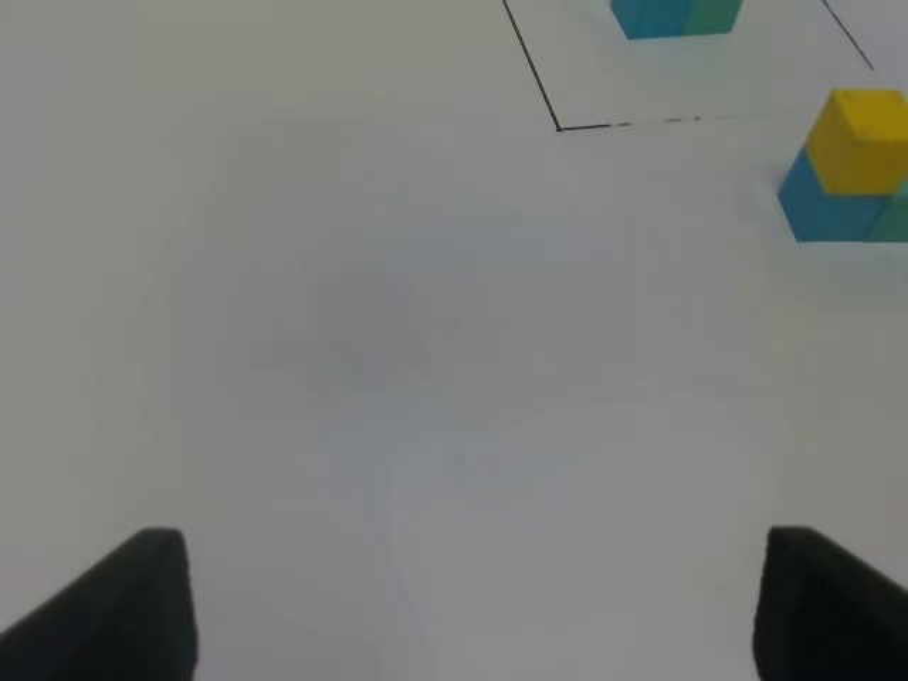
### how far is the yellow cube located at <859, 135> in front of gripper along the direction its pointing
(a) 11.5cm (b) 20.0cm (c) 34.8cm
(c) 34.8cm

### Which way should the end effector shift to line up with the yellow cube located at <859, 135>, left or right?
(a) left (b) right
(b) right

